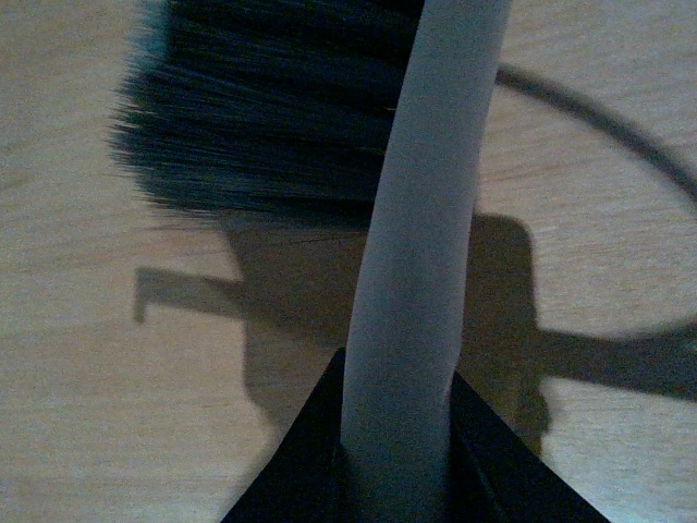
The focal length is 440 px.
The camera sees pixel column 321, row 498 at a depth of 6.3cm.
Pixel column 125, row 326 sits deeper in the scene than pixel column 317, row 390, by 8.0cm.
Relative to the camera, the brush near column 424, row 217 sits at a depth of 7.8cm.
Measured in 3D, the distance from pixel column 321, row 498 to the brush near column 424, row 217 is 4.9cm.
